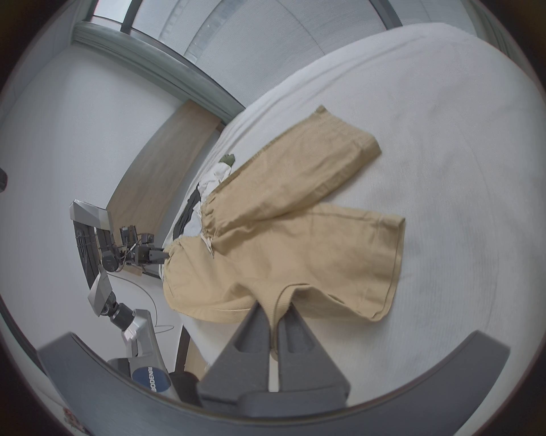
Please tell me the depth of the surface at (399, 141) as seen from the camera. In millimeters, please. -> That's 142 millimeters.
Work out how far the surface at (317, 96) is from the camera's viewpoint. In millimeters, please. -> Somewhere near 340 millimeters.
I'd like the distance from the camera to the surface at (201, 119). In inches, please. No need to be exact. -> Depth: 44 inches.
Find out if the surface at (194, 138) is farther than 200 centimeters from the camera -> no
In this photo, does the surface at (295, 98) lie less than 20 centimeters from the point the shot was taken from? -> no
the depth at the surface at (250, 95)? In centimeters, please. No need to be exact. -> Somewhere near 108 centimeters.
